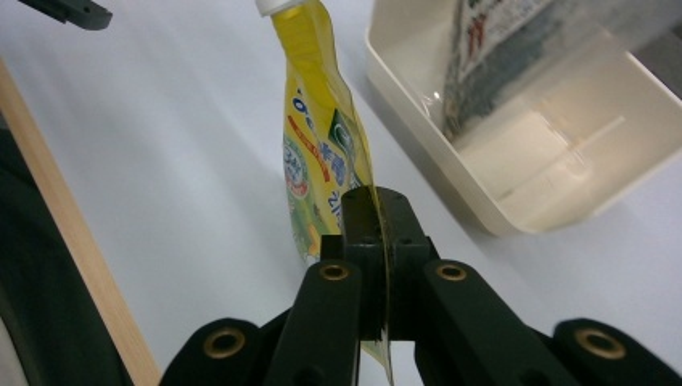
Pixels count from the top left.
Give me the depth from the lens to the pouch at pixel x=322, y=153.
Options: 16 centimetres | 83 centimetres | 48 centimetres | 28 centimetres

16 centimetres

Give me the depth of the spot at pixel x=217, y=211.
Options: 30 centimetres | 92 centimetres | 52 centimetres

30 centimetres

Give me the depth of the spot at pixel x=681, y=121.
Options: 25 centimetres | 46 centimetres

25 centimetres

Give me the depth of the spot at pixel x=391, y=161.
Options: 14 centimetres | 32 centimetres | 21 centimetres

32 centimetres

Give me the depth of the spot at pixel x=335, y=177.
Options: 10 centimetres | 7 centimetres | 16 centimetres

16 centimetres

